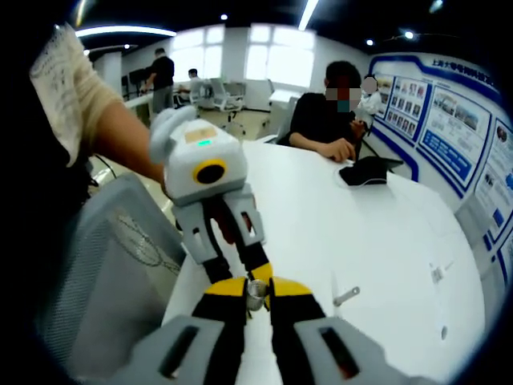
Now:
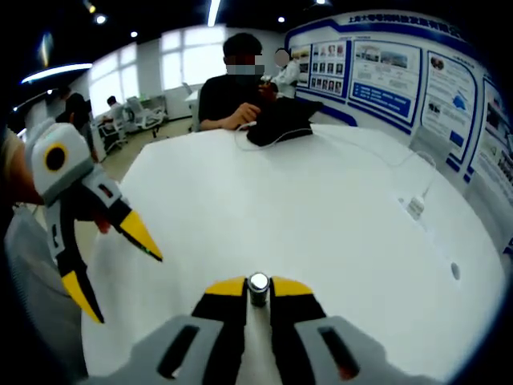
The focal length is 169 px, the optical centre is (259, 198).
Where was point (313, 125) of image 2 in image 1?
[388, 176]
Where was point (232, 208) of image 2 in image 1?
[328, 236]
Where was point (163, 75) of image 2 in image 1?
[248, 64]
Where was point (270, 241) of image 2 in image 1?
[349, 267]
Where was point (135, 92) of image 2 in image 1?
[217, 72]
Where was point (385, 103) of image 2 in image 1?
[449, 159]
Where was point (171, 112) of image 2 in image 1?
[248, 101]
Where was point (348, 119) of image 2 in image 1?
[412, 164]
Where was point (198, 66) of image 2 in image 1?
[283, 66]
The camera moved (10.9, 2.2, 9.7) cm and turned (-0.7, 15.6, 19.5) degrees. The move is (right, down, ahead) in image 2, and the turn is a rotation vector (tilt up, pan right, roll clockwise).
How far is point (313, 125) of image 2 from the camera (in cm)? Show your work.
In image 1: (388, 176)
Lens distortion: too large to triangulate
Depth by eye ≈ 61.9 cm
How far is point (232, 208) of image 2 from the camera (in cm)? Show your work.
In image 1: (328, 236)
Lens distortion: too large to triangulate
Depth by eye ≈ 25.1 cm
